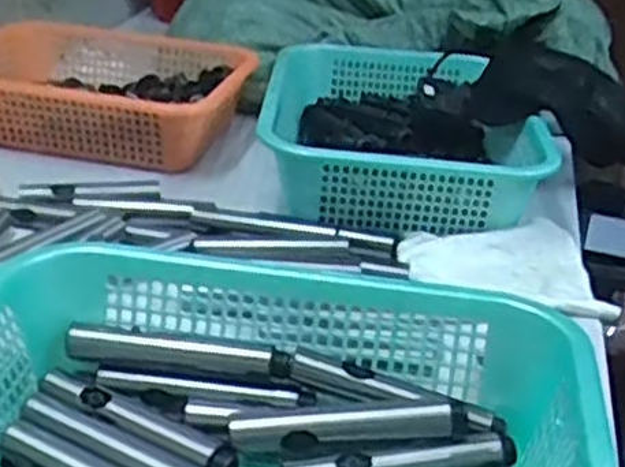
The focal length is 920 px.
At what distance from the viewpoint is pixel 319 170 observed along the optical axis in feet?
2.882

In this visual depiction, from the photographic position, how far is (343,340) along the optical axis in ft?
2.115

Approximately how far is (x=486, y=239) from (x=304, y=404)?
34.2cm

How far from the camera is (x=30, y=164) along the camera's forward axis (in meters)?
1.009

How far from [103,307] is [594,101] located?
2.044ft

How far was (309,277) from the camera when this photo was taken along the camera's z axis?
2.081 feet

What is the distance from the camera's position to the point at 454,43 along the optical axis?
1.274 meters

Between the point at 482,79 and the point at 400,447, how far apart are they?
23.06 inches

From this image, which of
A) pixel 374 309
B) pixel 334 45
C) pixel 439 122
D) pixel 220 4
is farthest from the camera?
pixel 220 4

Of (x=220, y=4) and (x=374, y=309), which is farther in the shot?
(x=220, y=4)

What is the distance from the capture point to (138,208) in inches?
36.04

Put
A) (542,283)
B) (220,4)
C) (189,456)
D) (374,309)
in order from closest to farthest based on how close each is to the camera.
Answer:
(189,456) → (374,309) → (542,283) → (220,4)

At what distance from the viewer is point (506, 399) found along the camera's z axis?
0.615m

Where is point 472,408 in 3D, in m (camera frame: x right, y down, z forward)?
(0.109, 0.120, 0.621)

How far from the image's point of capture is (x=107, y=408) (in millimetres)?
604

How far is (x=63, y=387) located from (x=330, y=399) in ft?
0.589

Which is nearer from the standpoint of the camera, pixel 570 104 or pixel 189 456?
pixel 189 456

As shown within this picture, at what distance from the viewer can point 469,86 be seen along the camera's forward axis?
106.1 cm

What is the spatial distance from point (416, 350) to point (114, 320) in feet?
0.699

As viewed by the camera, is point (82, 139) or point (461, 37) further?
point (461, 37)

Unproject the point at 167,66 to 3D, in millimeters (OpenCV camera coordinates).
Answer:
(-187, -216, 1208)

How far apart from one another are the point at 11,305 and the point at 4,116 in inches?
19.42

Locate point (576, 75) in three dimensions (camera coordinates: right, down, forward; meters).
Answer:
(0.308, -0.185, 1.069)
